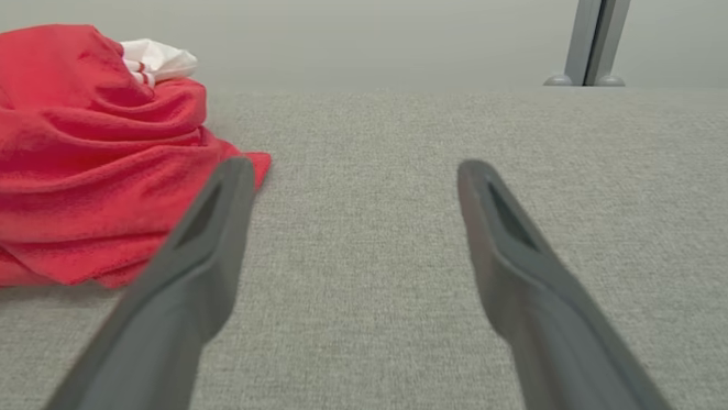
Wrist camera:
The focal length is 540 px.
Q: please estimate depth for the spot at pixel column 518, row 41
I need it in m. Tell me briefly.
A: Around 0.703 meters.
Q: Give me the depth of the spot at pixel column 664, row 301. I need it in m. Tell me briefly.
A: 0.244 meters, roughly.
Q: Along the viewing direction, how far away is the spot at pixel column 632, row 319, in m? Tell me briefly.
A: Estimated at 0.237 meters.
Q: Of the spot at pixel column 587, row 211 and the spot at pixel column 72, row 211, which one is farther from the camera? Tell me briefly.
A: I think the spot at pixel column 587, row 211.
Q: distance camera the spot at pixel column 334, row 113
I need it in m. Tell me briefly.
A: Roughly 0.403 meters.
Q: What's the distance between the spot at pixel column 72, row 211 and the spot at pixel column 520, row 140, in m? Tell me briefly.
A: The distance is about 0.264 meters.
